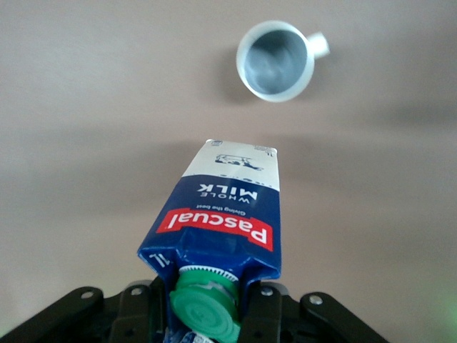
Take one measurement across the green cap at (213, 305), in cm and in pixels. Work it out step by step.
Actual size ~ 2.9 cm
Edges: (175, 289), (238, 316)
Apparent size = sqrt((238 - 175)**2 + (316 - 289)**2) = 69 px
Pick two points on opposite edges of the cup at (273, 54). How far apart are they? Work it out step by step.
Actual size ~ 9.1 cm
Edges: (244, 35), (311, 79)
Apparent size = sqrt((311 - 244)**2 + (79 - 35)**2) = 80 px
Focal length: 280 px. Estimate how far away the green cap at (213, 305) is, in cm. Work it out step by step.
Distance from the camera = focal length * actual size / apparent size = 280 * 2.9 / 69 = 11.8 cm
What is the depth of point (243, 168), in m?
0.197
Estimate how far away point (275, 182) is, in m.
0.184
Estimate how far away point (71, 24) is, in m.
0.394
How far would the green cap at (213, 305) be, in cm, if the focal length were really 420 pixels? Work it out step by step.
Distance from the camera = focal length * actual size / apparent size = 420 * 2.9 / 69 = 17.7 cm
